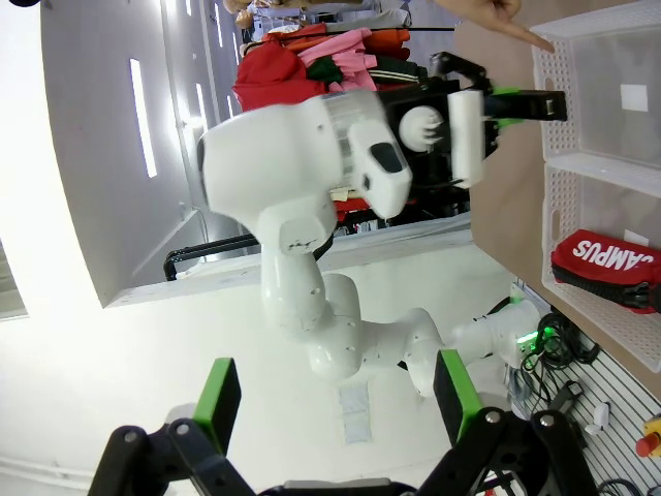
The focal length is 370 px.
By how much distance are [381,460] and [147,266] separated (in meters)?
2.286

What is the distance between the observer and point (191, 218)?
3.803 meters

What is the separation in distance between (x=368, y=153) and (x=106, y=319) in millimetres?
2145

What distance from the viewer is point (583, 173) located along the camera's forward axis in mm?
425

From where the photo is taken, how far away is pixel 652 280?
33.5 cm

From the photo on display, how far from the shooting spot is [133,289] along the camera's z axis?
6.961 ft

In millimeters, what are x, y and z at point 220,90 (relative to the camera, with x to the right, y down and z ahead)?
(-1784, -2598, 5432)

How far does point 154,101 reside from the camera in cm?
311.4

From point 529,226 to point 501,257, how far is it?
0.161 metres

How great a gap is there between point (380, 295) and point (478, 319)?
1104mm

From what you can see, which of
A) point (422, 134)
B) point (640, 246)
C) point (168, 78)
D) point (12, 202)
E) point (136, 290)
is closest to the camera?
point (422, 134)

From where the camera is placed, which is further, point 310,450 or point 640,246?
point 310,450

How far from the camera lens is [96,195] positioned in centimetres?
200.0

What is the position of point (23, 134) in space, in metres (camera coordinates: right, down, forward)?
(-1.693, -0.649, 1.474)

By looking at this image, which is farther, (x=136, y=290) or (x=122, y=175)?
(x=122, y=175)

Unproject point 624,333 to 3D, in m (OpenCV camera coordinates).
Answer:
(0.401, 0.110, 0.396)

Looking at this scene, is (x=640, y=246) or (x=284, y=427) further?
(x=284, y=427)

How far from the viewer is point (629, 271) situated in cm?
37.5

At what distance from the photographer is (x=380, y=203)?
1.102 feet

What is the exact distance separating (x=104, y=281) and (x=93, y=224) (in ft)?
1.143

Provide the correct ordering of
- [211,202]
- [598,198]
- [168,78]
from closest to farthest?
1. [211,202]
2. [598,198]
3. [168,78]

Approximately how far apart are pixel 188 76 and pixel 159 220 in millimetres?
2313

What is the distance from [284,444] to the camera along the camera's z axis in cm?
232.1
